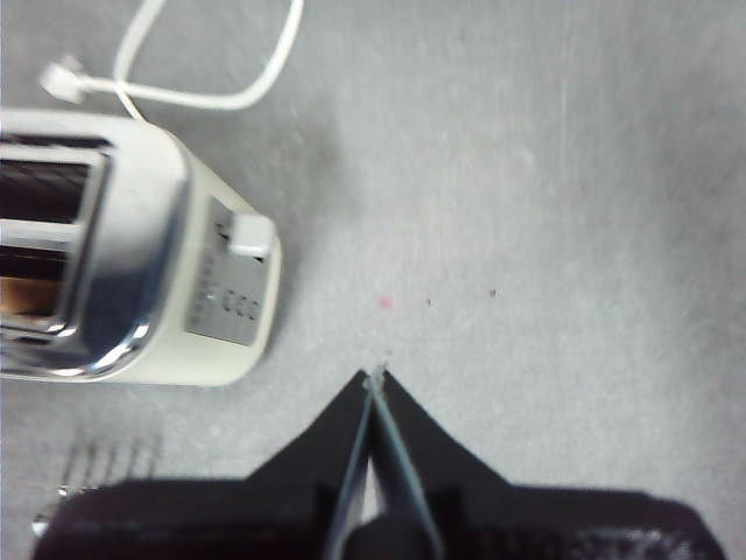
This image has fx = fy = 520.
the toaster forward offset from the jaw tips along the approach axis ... 15 cm.
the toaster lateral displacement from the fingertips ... Left: 13 cm.
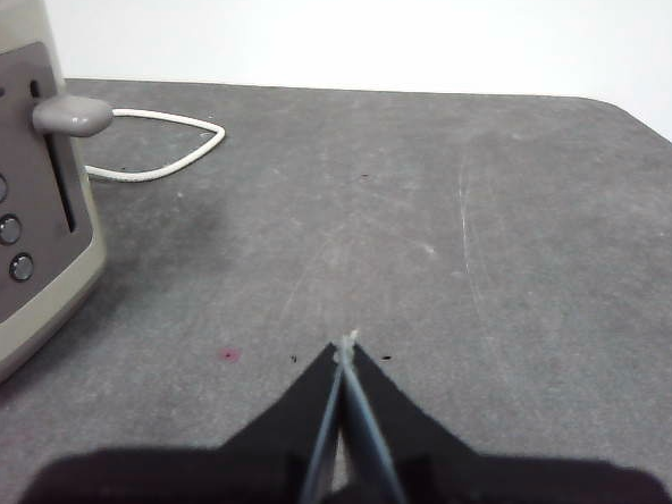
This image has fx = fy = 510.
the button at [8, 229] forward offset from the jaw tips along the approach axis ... 10 cm.
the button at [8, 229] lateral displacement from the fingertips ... Left: 15 cm.
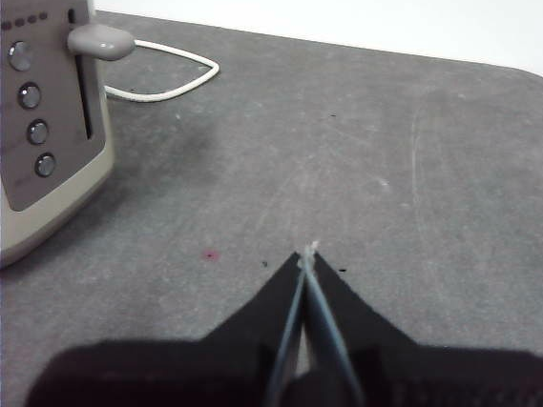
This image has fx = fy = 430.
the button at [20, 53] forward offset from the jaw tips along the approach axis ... 10 cm.
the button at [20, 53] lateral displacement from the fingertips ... Left: 14 cm.
